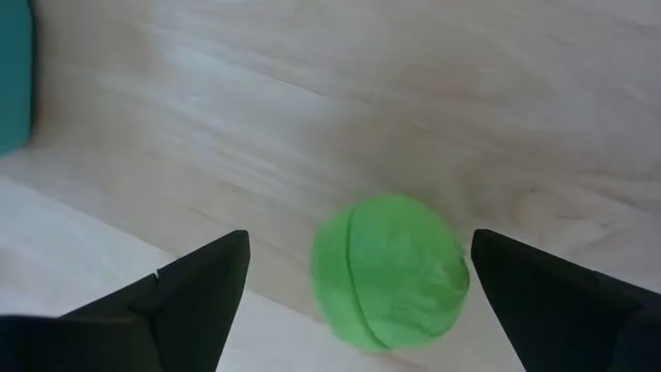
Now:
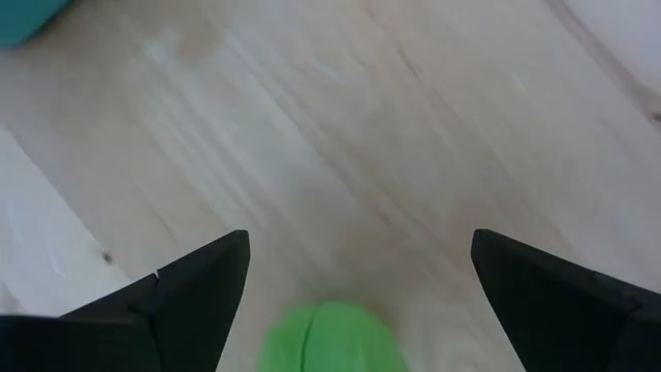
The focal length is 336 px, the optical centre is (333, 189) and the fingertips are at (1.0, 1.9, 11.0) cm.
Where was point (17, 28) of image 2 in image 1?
[15, 135]
